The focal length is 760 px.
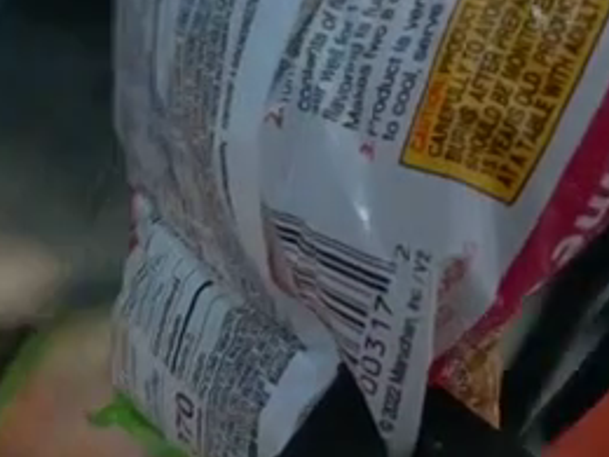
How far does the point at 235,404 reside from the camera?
11.3cm

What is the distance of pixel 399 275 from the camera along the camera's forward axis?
0.288 ft

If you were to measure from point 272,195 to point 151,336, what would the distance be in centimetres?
4.6

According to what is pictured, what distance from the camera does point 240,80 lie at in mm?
101

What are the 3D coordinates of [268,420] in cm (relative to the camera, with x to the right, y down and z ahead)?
(-0.5, 2.7, 10.7)

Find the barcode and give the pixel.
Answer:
[336, 277]

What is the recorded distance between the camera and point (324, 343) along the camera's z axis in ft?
0.33

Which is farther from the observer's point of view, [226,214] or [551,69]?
[226,214]

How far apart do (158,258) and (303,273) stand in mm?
42

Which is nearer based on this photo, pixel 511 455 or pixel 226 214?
pixel 511 455

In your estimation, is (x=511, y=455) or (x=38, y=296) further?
(x=38, y=296)

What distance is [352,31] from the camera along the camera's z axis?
91 millimetres

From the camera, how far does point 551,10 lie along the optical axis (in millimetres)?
81

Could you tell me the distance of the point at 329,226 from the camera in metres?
0.09

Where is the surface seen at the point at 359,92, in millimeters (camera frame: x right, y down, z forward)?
(7, -16, 90)

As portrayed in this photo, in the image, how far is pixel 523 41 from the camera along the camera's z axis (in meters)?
0.08

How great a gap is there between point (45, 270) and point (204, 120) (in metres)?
0.69
